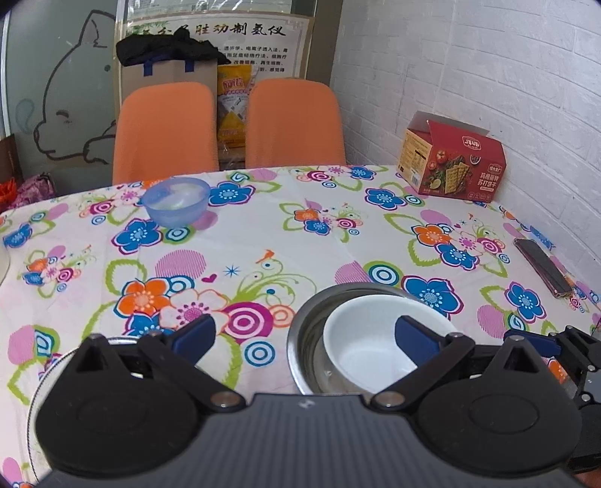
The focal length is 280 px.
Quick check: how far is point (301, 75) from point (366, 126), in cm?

about 49.1 cm

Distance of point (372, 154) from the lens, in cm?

about 106.4 cm

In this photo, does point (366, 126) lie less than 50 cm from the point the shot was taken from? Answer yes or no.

no

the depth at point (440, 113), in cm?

about 69.7 cm

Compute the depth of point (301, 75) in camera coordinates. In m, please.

about 1.231 m

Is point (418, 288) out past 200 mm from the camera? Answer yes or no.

yes

